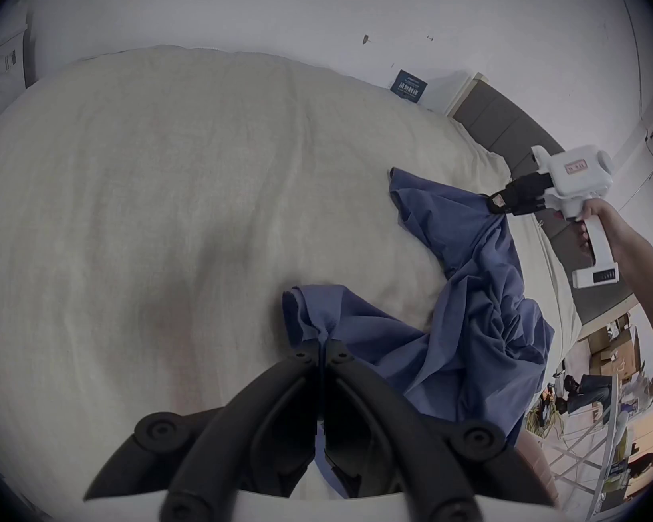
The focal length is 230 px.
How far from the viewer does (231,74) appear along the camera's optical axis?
361mm

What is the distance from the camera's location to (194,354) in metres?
0.135

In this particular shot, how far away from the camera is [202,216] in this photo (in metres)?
0.184

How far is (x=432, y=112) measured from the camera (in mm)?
807

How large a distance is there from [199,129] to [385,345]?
336 millimetres

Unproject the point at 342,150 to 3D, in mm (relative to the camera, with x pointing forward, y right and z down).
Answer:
(318, 25, -169)

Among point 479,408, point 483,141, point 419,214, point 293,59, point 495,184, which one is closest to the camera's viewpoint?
point 479,408

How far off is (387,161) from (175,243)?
0.336 metres

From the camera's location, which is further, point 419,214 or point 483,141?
point 483,141

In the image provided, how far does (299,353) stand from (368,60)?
1088 millimetres

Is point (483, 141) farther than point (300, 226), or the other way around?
point (483, 141)

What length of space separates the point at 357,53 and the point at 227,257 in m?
1.004

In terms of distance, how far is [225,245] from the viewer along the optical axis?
0.181 m

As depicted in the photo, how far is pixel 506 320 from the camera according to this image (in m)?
0.204

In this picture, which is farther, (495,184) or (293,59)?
(293,59)

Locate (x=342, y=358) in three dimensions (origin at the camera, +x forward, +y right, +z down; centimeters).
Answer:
(9.0, 0.7, 4.1)

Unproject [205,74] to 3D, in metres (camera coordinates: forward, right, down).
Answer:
(0.331, -0.268, -0.404)

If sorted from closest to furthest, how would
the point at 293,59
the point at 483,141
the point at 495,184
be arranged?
the point at 495,184 → the point at 293,59 → the point at 483,141

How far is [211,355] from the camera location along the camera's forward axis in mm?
140

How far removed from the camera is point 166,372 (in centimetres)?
12.0

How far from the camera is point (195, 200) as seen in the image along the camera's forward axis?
0.618 ft

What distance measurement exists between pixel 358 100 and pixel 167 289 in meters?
0.607

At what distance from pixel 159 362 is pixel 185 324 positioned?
3.6cm
